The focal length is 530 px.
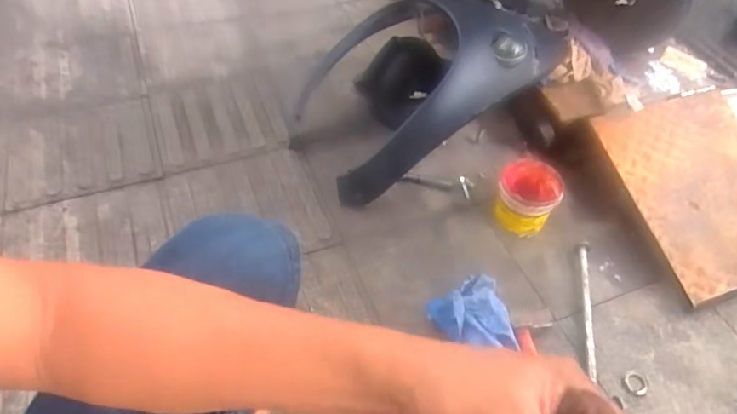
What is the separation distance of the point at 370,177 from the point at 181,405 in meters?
0.749

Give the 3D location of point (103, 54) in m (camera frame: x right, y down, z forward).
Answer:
(-0.681, -0.391, 1.406)

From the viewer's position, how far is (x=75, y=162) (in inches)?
45.53

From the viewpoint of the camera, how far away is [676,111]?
1112 mm

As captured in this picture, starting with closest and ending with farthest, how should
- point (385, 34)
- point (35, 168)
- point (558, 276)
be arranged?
point (558, 276) → point (35, 168) → point (385, 34)

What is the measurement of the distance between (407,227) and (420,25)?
1.693ft

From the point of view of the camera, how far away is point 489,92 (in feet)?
3.416

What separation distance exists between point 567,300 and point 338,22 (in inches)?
37.85

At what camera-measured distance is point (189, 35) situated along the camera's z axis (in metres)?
1.536

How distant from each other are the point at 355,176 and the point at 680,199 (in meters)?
0.651

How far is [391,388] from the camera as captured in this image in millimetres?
276

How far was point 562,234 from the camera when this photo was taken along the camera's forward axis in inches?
42.38

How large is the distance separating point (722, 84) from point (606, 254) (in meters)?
0.570

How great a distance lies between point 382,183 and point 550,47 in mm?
518

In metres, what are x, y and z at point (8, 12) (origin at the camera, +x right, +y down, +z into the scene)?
(-0.977, -0.530, 1.499)

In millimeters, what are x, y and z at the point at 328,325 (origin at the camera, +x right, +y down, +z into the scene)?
(-23, 70, 313)

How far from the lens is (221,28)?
1471mm

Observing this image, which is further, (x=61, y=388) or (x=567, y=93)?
(x=567, y=93)

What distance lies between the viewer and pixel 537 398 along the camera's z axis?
253 millimetres

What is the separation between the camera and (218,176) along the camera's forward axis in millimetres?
1144

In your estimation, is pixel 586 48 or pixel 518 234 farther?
pixel 586 48

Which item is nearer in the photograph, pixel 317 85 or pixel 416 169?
pixel 416 169

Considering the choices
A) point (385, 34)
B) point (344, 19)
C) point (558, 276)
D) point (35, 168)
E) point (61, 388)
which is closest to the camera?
point (61, 388)
